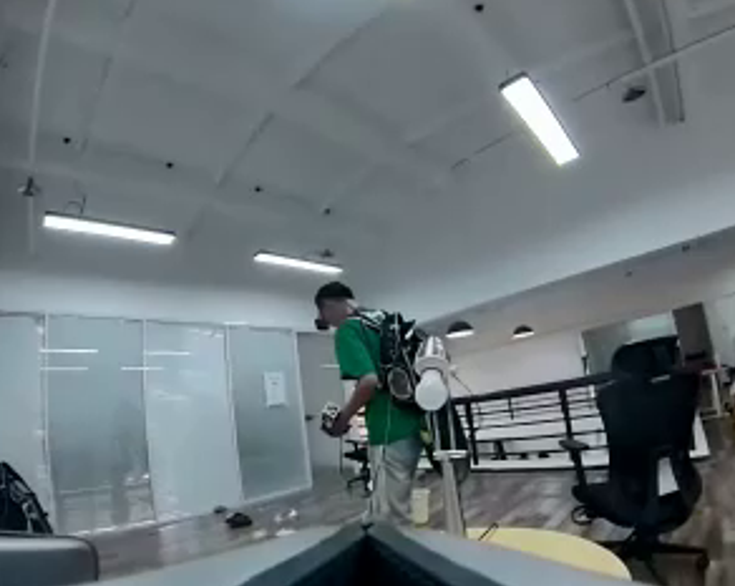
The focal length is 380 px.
Depth ordering question: the point at (673, 159) in front of the point at (356, 202) relative to the camera? (yes/no)
=> yes
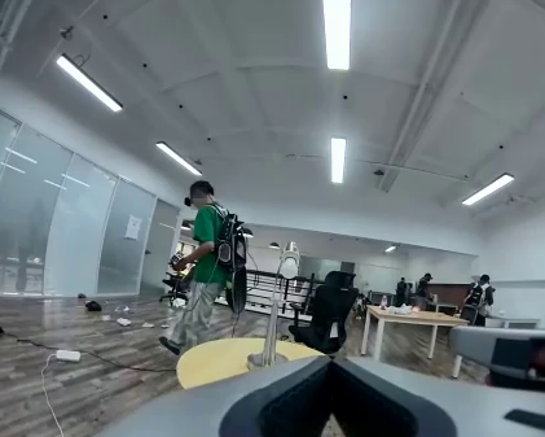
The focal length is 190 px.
Depth ordering question: the point at (505, 209) in front of the lamp at (271, 318) relative to the camera? (yes/no)
=> no
